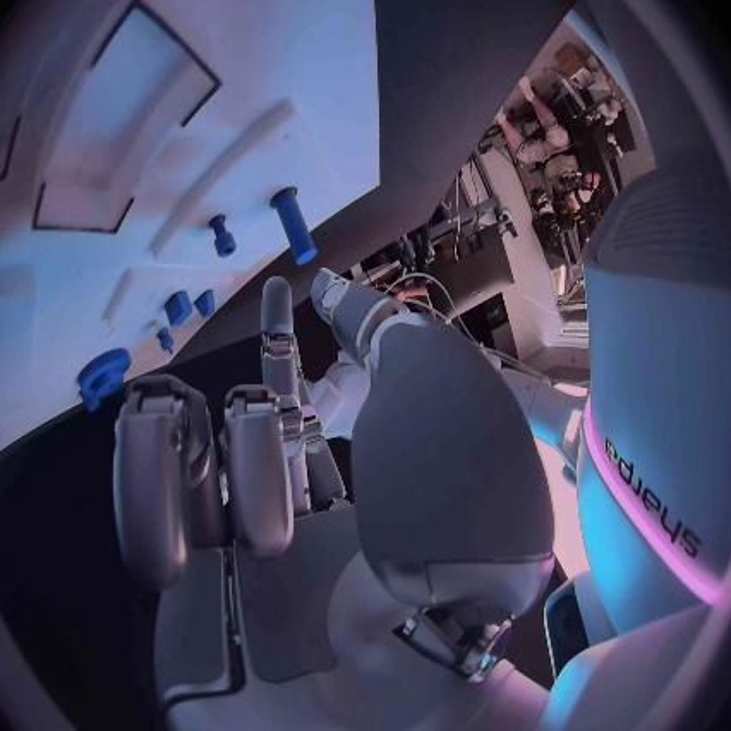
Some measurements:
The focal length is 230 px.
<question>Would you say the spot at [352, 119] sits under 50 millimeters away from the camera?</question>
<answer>No.</answer>
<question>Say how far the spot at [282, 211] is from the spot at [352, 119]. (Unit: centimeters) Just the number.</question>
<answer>6.8</answer>
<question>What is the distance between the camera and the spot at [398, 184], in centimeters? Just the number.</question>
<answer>27.3</answer>
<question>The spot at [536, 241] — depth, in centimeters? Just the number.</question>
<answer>242.6</answer>
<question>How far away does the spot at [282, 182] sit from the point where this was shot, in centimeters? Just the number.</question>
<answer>13.0</answer>
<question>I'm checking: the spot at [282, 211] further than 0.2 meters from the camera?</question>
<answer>No.</answer>
